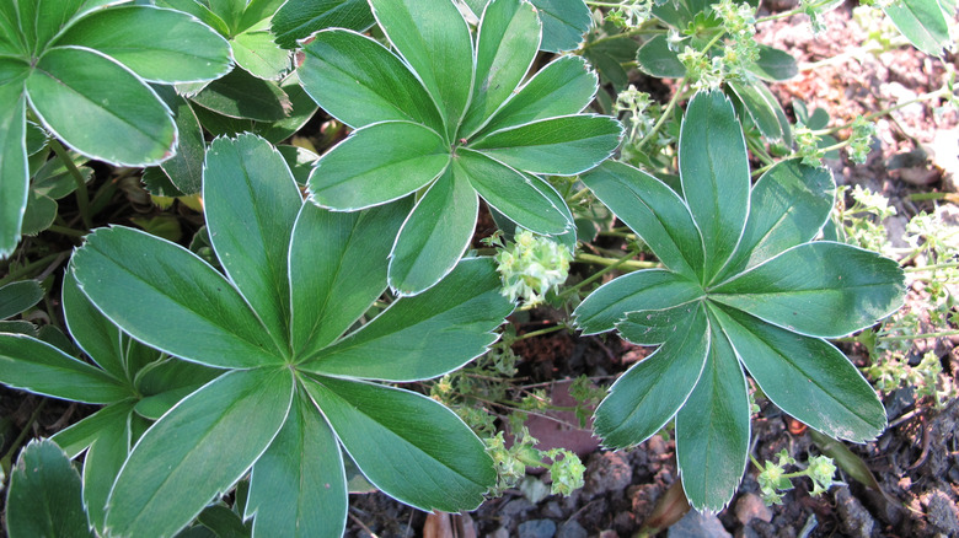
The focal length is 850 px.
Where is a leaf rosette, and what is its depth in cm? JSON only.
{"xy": [733, 305], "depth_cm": 14.5}
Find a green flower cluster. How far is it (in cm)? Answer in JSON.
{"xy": [532, 267], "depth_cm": 12.0}
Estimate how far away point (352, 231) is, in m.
0.132
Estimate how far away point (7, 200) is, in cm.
11.5
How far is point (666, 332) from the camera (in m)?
0.139
